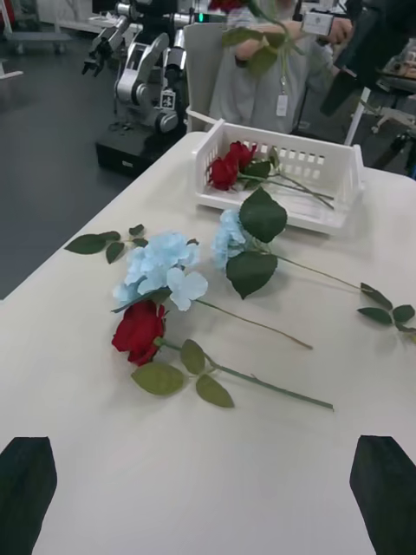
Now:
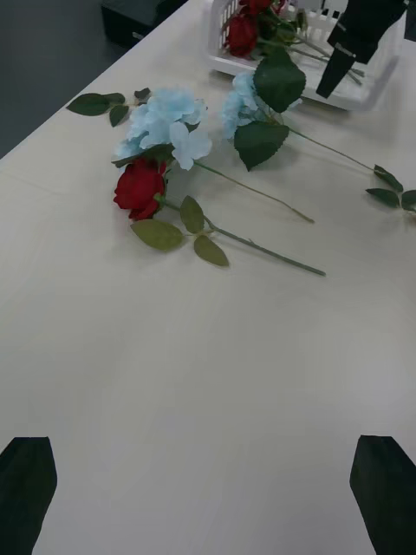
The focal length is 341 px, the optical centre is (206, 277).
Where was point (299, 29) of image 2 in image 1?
[272, 165]
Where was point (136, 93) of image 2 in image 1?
[130, 230]
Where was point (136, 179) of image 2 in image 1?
[135, 324]
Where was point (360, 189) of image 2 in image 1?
[351, 309]
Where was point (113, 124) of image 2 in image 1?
[110, 261]
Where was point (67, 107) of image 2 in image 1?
[65, 248]
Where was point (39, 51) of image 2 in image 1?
[38, 180]
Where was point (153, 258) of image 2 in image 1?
[155, 405]
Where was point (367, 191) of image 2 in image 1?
[358, 311]
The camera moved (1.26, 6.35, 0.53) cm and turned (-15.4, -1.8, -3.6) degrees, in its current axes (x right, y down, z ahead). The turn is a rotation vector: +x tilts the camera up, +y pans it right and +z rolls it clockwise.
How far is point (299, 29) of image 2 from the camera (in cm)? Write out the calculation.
In image 1: (272, 165)
Lens distortion: too large to triangulate
Estimated depth: about 76.1 cm
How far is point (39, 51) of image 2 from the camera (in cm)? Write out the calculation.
In image 1: (38, 180)
Lens distortion: too large to triangulate
Estimated depth: about 204.0 cm
